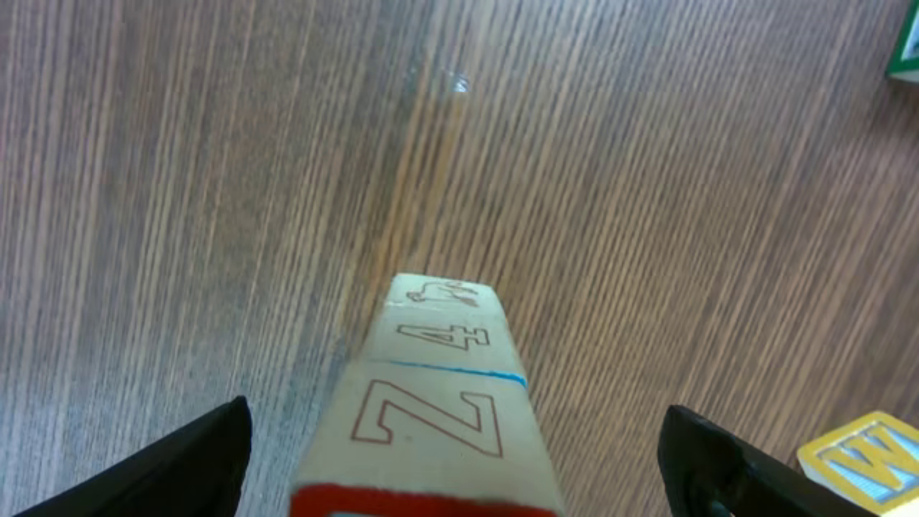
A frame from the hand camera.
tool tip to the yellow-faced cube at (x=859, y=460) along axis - 0.030 m
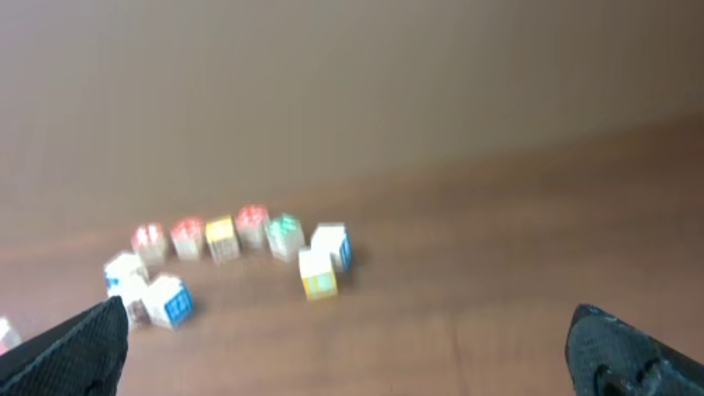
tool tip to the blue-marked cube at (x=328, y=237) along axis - 0.323 m
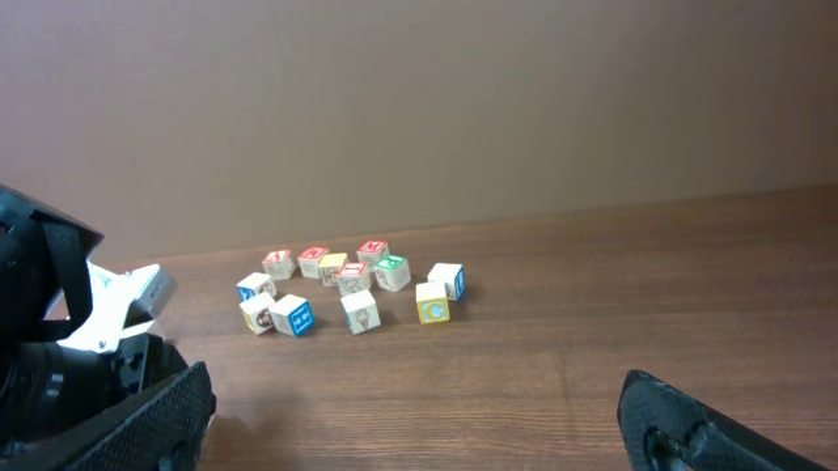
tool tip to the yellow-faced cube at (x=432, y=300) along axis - 0.283 m
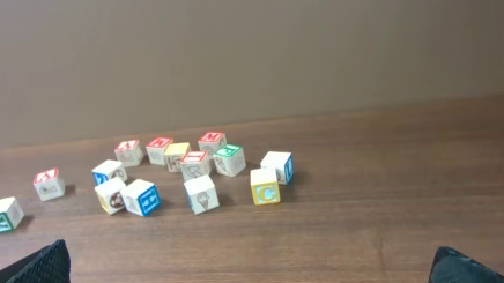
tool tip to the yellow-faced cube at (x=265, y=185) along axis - 0.283 m
